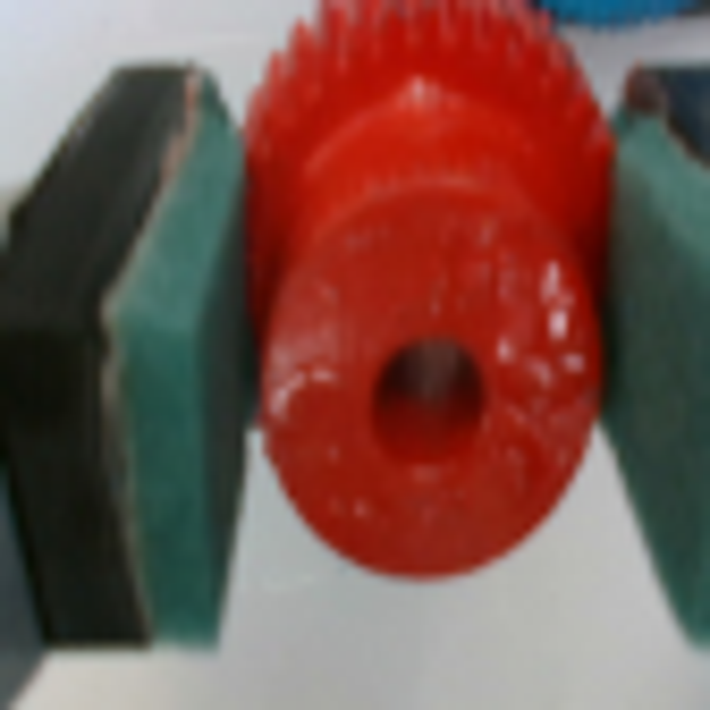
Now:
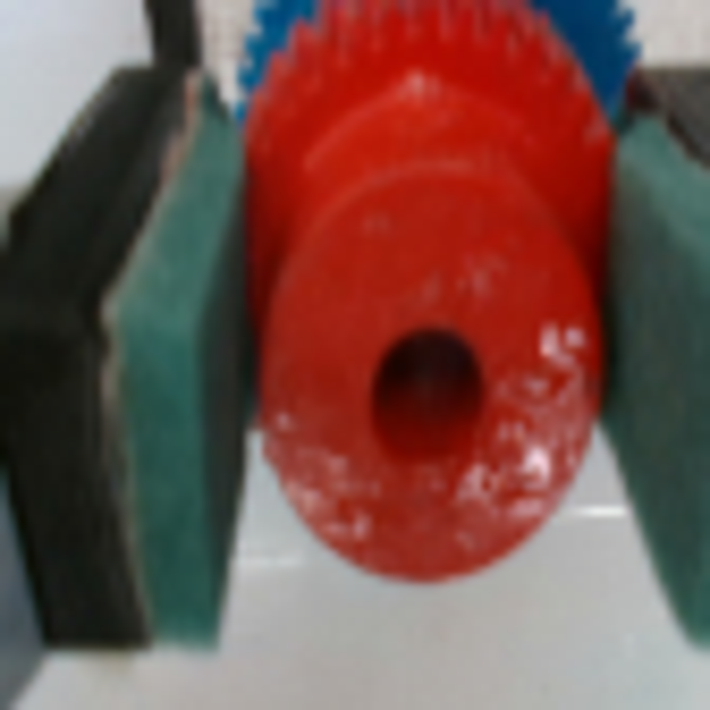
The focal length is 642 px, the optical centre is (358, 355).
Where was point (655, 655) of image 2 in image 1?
[682, 673]
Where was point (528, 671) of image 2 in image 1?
[564, 697]
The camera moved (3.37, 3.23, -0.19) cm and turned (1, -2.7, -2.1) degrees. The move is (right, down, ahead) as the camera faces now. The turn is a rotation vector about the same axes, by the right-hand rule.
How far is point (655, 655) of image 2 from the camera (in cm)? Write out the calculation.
In image 1: (682, 673)
Lens distortion: too large to triangulate
Estimated depth: about 33.1 cm
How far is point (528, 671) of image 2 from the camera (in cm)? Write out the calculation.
In image 1: (564, 697)
Lens distortion: too large to triangulate
Estimated depth: about 33.0 cm
